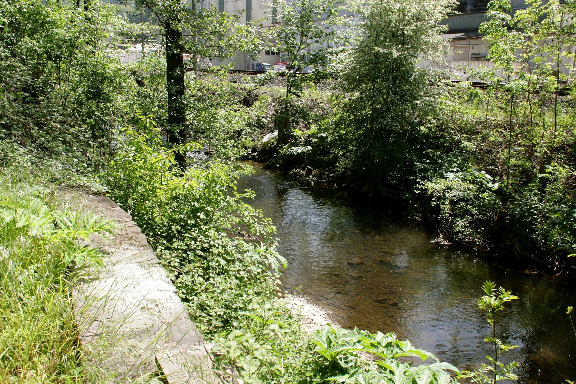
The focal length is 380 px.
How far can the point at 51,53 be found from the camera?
25.2ft

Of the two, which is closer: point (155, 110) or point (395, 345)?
point (395, 345)

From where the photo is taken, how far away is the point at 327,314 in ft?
20.8

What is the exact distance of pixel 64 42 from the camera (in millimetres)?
7637

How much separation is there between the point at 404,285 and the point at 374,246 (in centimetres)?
192

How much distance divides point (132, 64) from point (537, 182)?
32.5 feet

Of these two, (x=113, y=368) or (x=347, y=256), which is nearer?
(x=113, y=368)

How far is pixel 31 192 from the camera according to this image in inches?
167

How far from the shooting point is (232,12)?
93.3ft

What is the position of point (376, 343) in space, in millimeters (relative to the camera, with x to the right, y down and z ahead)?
(628, 1074, 2725)

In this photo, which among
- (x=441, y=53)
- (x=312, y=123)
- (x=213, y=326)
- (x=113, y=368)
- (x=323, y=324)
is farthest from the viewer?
(x=312, y=123)

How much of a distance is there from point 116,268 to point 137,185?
77.1 inches

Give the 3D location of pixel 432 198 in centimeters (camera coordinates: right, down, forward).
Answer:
(393, 18, 1041)

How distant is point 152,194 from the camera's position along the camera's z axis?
5.16 meters

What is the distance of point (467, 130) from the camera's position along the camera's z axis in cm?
1197

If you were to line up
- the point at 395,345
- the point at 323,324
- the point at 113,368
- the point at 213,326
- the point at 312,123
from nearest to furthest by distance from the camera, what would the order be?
the point at 113,368, the point at 395,345, the point at 213,326, the point at 323,324, the point at 312,123

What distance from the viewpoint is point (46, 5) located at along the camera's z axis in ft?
27.7

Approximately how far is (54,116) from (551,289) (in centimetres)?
1002

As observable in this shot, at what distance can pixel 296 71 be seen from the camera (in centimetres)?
1653

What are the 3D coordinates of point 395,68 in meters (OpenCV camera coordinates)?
(3.51, -4.06, 12.59)

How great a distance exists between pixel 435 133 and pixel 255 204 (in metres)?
6.21

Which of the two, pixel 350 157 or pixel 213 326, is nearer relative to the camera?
pixel 213 326

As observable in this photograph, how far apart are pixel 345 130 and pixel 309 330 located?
10012mm
